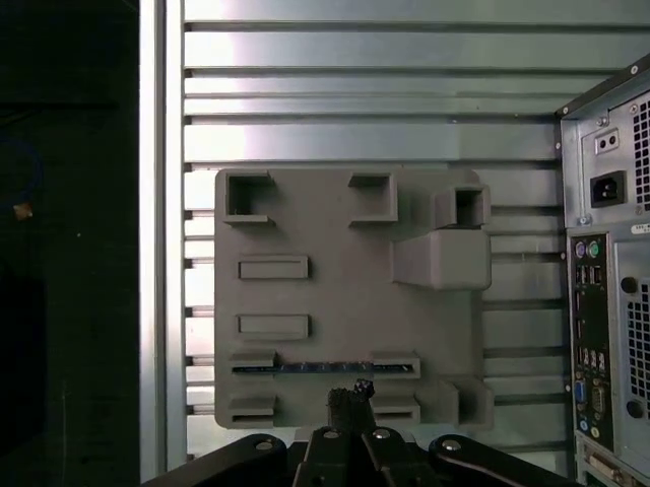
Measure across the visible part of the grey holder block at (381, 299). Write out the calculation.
Real size ~ 21.7 cm
Edges: (214, 299), (481, 299)
Size in pixels = 481 - 214 = 267 px
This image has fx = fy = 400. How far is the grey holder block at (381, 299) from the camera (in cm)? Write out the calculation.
Depth = focal length * real size / size in pixels = 400 * 21.7 / 267 = 32.5 cm
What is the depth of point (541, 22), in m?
0.34
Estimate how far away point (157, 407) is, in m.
0.32
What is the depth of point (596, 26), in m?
0.35
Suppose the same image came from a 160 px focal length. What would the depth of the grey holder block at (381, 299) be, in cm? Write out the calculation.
Depth = focal length * real size / size in pixels = 160 * 21.7 / 267 = 13.0 cm
